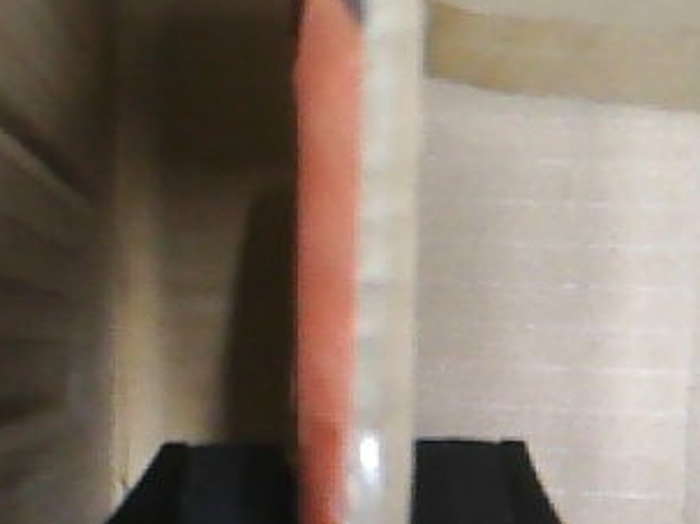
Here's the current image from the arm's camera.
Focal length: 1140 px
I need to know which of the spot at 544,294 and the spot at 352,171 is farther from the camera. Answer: the spot at 544,294
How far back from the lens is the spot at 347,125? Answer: 85 millimeters
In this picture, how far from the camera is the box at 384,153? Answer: 79 millimeters
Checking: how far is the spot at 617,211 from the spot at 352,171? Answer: 202 millimeters
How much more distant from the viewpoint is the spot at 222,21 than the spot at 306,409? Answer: 177 millimeters
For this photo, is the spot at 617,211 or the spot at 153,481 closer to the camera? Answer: the spot at 153,481
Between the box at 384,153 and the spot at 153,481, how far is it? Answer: 39 millimeters
